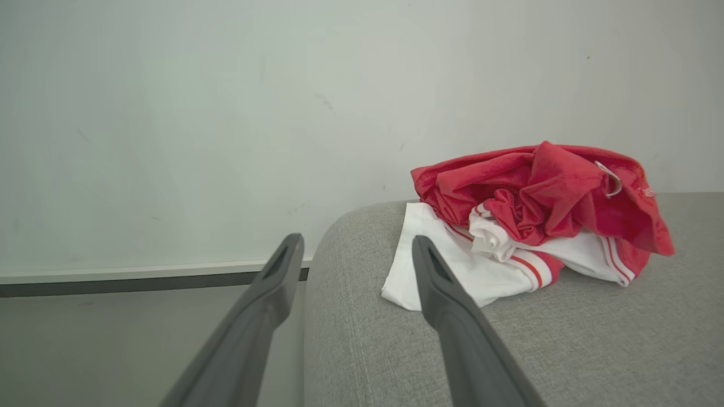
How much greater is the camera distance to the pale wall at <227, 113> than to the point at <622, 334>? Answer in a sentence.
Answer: With the point at <622, 334> set to zero depth, the pale wall at <227, 113> sits at 30.8 cm.
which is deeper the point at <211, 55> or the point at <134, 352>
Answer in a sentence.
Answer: Between the point at <211, 55> and the point at <134, 352>, the object deeper in the scene is the point at <134, 352>.
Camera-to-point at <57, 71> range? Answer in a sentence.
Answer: In this image, the depth of the point at <57, 71> is roughly 40.5 cm.
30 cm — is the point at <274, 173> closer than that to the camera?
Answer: no
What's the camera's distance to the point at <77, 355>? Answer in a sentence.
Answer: The distance from the camera to the point at <77, 355> is 49.0 cm.
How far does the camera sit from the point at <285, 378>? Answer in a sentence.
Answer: The range from the camera to the point at <285, 378> is 49.9 cm.
